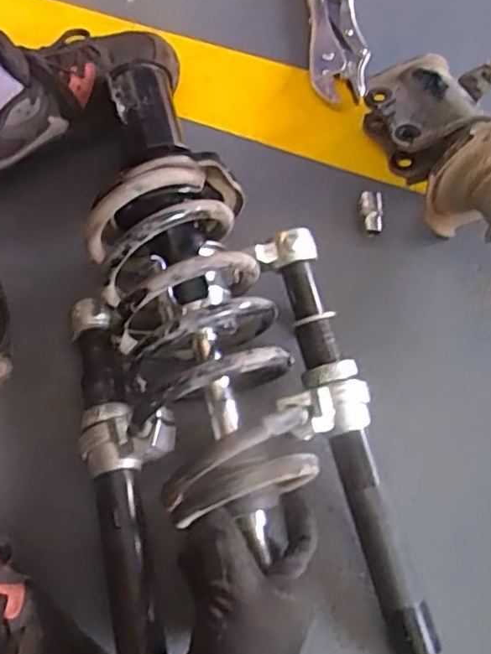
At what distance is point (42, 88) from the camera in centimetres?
54.9

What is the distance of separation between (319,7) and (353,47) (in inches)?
2.65

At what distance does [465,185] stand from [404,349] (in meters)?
0.15

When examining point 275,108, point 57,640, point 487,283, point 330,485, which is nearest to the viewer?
point 57,640

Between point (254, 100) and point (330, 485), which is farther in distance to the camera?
point (254, 100)

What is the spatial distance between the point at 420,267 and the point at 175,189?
0.23 meters

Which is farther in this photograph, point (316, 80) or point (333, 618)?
point (316, 80)

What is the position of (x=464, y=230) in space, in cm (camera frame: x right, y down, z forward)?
(19.9, -8.9, 57.8)

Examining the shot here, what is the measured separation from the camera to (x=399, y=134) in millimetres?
552

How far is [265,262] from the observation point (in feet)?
1.63

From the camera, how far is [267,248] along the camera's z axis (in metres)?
0.49

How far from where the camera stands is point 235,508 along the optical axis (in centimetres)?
45.0

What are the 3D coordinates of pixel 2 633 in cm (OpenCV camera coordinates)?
(-15.1, 18.9, 41.8)

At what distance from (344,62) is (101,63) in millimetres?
248

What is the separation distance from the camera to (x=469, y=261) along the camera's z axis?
1.869ft

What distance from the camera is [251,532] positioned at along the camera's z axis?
45.4 centimetres

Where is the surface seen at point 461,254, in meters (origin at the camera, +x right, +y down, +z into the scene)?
(0.194, -0.066, 0.573)

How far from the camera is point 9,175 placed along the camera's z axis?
2.027ft

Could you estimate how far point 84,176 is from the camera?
60.5 cm

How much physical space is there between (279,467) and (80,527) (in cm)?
21.5

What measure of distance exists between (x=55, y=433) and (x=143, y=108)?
0.29 meters

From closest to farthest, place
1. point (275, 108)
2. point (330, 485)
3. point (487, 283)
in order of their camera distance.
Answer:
point (330, 485) < point (487, 283) < point (275, 108)

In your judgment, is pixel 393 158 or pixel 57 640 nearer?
pixel 57 640
